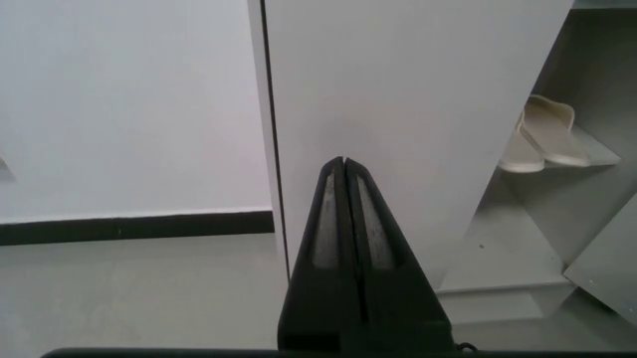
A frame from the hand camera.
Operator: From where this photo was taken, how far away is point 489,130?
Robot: 30.1 cm
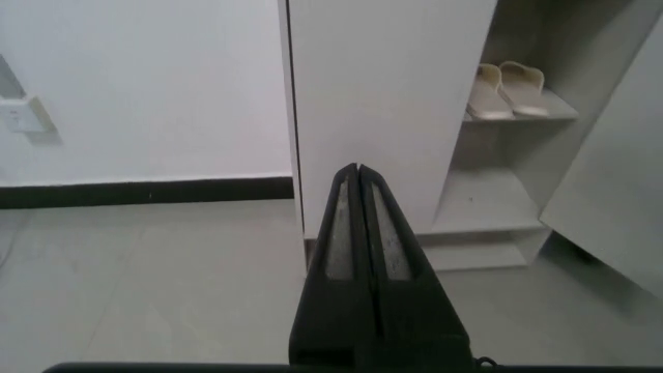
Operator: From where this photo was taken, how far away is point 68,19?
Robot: 59.1 cm
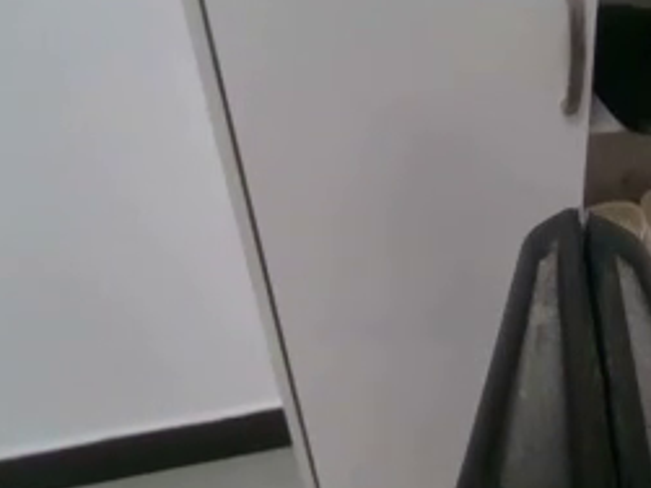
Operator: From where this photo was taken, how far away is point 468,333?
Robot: 65.6 cm
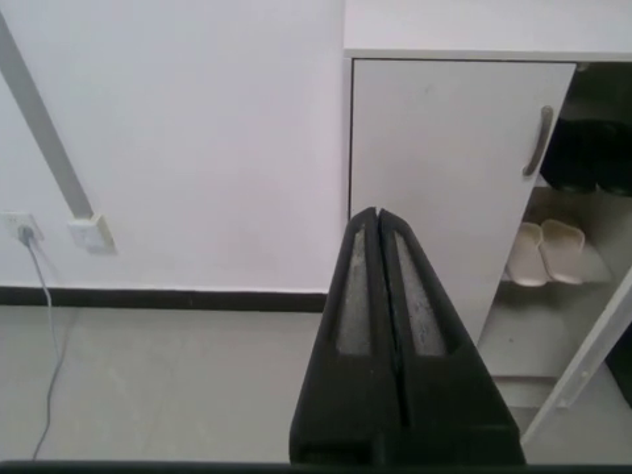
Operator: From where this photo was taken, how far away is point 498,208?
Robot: 55.2 cm
